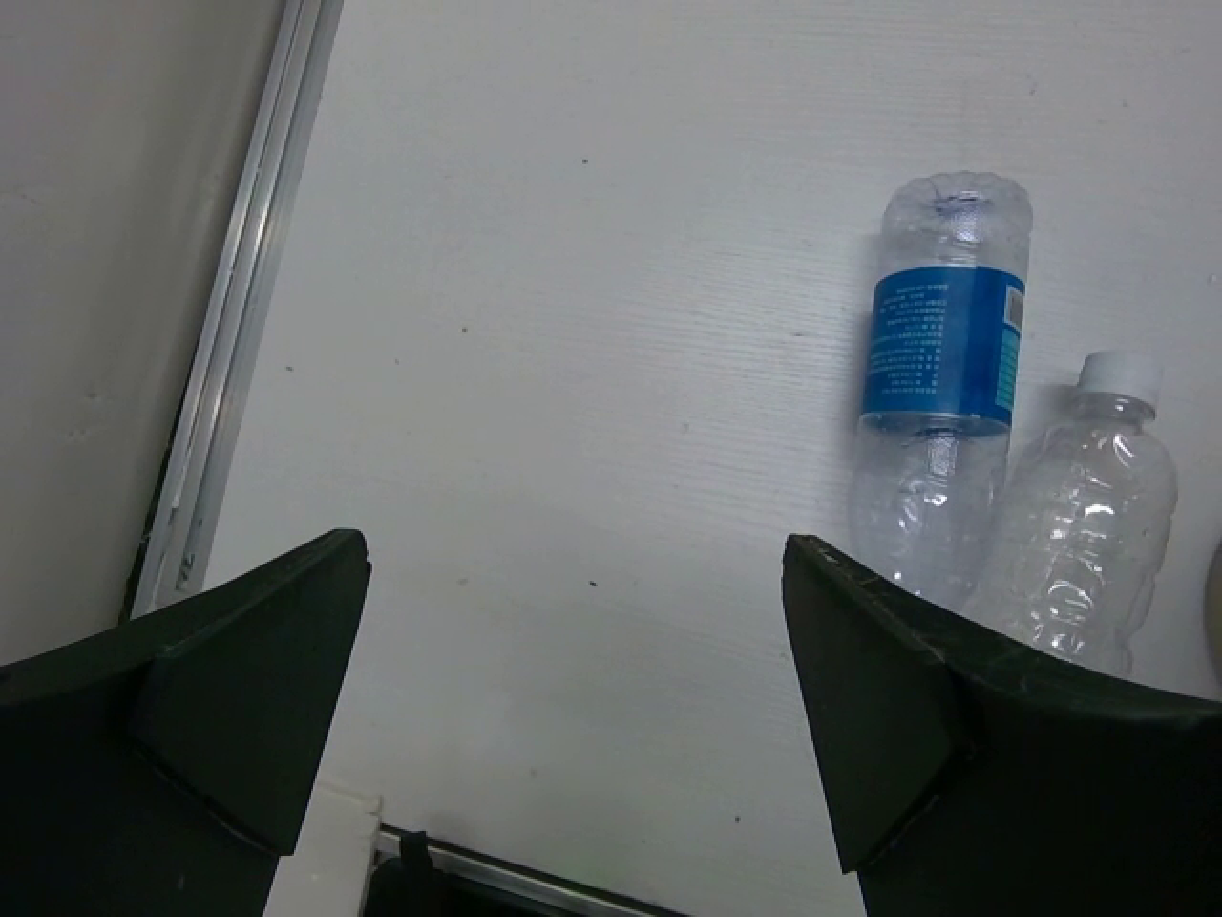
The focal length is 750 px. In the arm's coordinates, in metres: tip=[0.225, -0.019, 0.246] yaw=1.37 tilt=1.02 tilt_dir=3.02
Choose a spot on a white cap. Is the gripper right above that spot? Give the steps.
White cap: at (1121, 373)
Where the gripper would land: (655, 560)
Error right in the image ~ 0.203 m
Error up in the image ~ 0.078 m
Image right, in the arm's axes = (cos(yaw), sin(yaw)) = (cos(1.37), sin(1.37)) = (0.199, 0.980)
Image up, in the arm's axes = (-sin(yaw), cos(yaw)) = (-0.980, 0.199)
Move = error right * image right + error up * image up = 0.203 * (0.199, 0.980) + 0.078 * (-0.980, 0.199) = (-0.036, 0.214) m
Target = tip + move = (0.225, -0.019) + (-0.036, 0.214) = (0.189, 0.195) m
Distance to move = sqrt((-0.036)**2 + 0.214**2) = 0.217 m
Lined up (within 0.02 m)? 0.217 >= 0.02, so no
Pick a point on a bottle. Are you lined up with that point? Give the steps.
Bottle: at (957, 230)
Where the gripper would land: (655, 560)
Error right in the image ~ 0.137 m
Error up in the image ~ 0.141 m
Image right, in the arm's axes = (cos(yaw), sin(yaw)) = (cos(1.37), sin(1.37)) = (0.199, 0.980)
Image up, in the arm's axes = (-sin(yaw), cos(yaw)) = (-0.980, 0.199)
Move = error right * image right + error up * image up = 0.137 * (0.199, 0.980) + 0.141 * (-0.980, 0.199) = (-0.111, 0.162) m
Target = tip + move = (0.225, -0.019) + (-0.111, 0.162) = (0.114, 0.143) m
Distance to move = sqrt((-0.111)**2 + 0.162**2) = 0.196 m
Lined up (within 0.02 m)? 0.196 >= 0.02, so no
